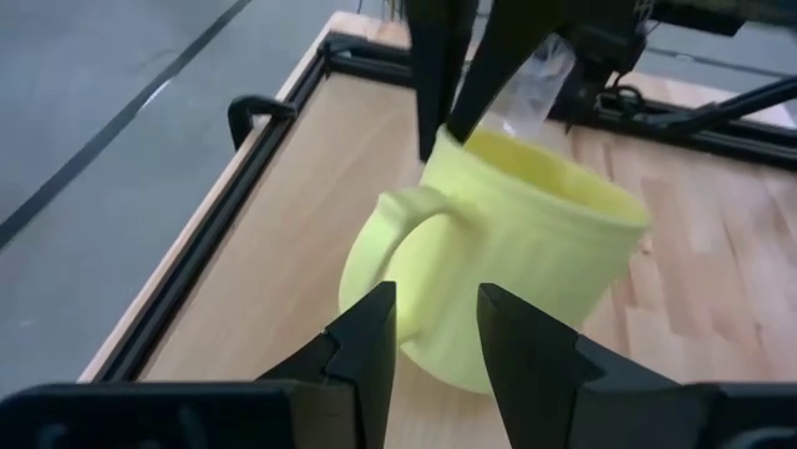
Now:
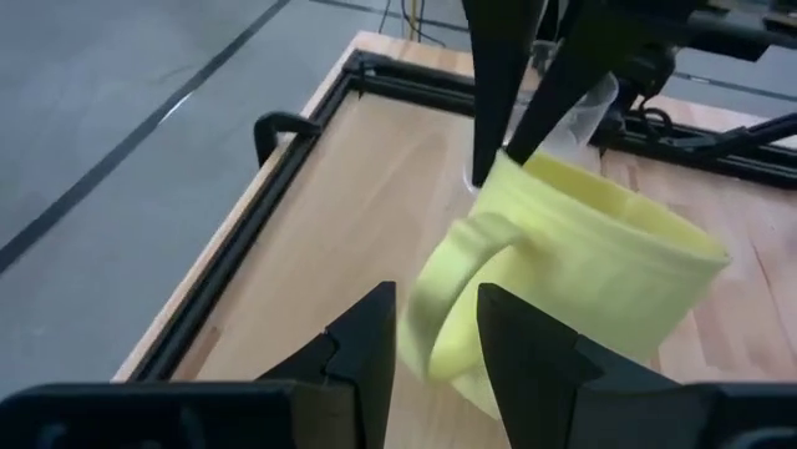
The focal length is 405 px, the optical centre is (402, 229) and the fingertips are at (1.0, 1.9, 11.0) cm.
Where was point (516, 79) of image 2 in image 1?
[452, 56]
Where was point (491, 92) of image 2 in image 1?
[429, 70]
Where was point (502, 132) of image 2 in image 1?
[445, 110]
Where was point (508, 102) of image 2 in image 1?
[447, 79]
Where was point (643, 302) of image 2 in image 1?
[569, 266]
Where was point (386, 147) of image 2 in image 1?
[354, 128]
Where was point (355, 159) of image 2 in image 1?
[323, 139]
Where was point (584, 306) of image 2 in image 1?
[513, 274]
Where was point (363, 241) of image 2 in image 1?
[328, 220]
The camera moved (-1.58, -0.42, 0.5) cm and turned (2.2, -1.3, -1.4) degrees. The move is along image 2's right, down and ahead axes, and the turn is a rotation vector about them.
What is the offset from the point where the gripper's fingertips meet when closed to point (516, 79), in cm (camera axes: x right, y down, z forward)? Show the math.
Match in image 1: (452, 56)
Lens distortion: small
Without the rotation = (452, 56) rotated by (-2.2, 1.3, 1.4) degrees = (464, 75)
Shift in x = 464 - 516 = -52 px
Pixels from centre = 464 - 402 = 62 px
Depth = (focal length · move right - pixels from centre · move ahead) / shift = (405 · (-1.58) - 62 · 0.5) / (-52) = (-639.9 - 31) / (-52) = -670.9 / (-52) = 12.9 cm
Right of the camera = (x - centre x) · depth / focal length = (516 - 402) · 12.9 / 405 = 3.6 cm
Down from the camera = (y - centre y) · depth / focal length = (79 - 229) · 12.9 / 405 = -4.8 cm
Offset = (right, down, depth) - fingertips = (3.6, -4.8, 12.9) - (1.0, 1.9, 11.0) = (2.6, -6.7, 1.9) cm
If I closed now, would that point be between the fingertips? no
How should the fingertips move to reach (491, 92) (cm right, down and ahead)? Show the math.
Match in image 1: (429, 70)
Lens distortion: small
Without the rotation = (429, 70) rotated by (-2.2, 1.3, 1.4) degrees = (441, 88)
Shift in x = 441 - 491 = -50 px
Pixels from centre = 441 - 402 = 39 px
Depth = (focal length · move right - pixels from centre · move ahead) / shift = (405 · (-1.58) - 39 · 0.5) / (-50) = (-639.9 - 19.5) / (-50) = -659.4 / (-50) = 13.2 cm
Right of the camera = (x - centre x) · depth / focal length = (491 - 402) · 13.2 / 405 = 2.9 cm
Down from the camera = (y - centre y) · depth / focal length = (92 - 229) · 13.2 / 405 = -4.5 cm
Offset = (right, down, depth) - fingertips = (2.9, -4.5, 13.2) - (1.0, 1.9, 11.0) = (1.9, -6.4, 2.2) cm
If I closed now, would that point be between the fingertips? no
